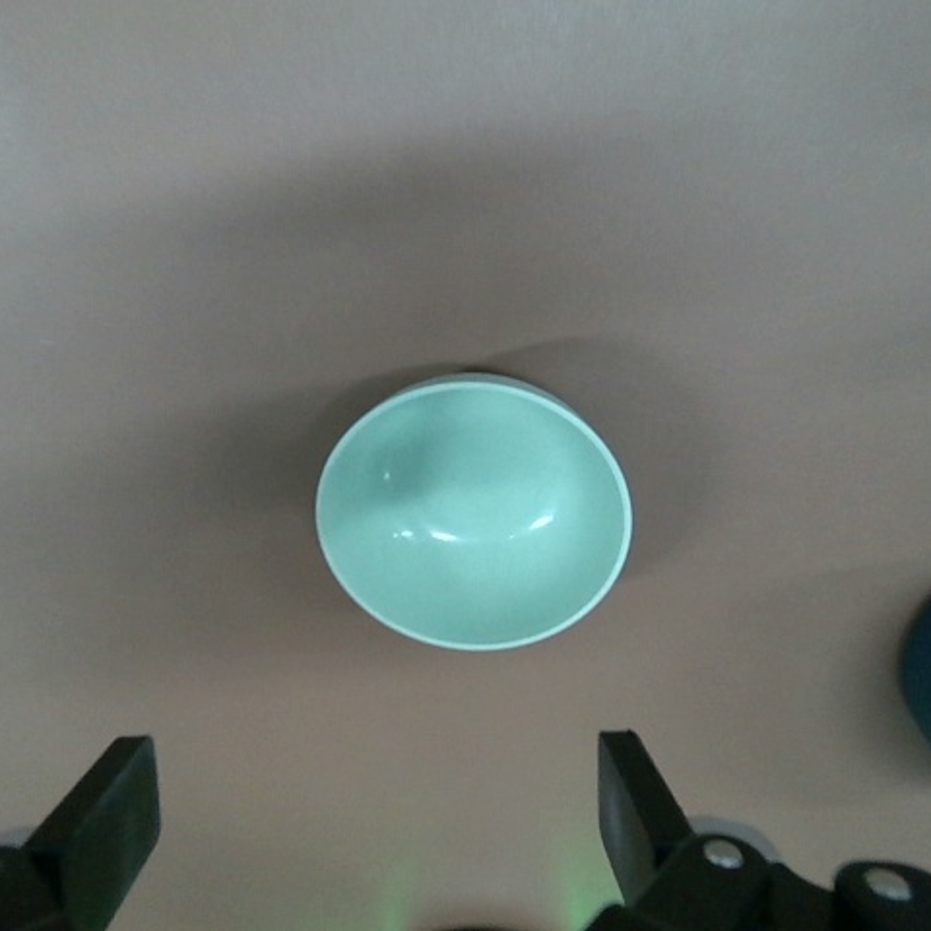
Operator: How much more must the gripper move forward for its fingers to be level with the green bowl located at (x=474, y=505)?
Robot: 9 in
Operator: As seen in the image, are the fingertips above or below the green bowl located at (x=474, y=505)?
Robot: below
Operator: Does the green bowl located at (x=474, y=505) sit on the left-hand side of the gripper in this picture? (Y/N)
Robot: N
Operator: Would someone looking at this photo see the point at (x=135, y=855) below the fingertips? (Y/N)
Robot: Y
